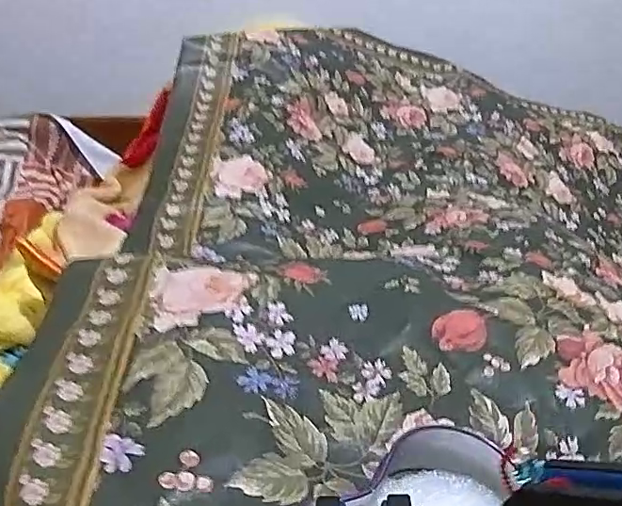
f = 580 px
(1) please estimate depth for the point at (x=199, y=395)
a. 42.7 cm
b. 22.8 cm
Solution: b
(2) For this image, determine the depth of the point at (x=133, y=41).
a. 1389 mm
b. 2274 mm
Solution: a
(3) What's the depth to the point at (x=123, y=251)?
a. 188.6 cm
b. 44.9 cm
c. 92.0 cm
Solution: b
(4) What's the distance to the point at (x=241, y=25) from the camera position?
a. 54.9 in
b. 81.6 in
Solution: a
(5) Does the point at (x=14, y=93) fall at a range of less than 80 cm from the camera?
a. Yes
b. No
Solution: b
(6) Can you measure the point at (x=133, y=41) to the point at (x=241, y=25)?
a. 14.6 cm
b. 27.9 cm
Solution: b
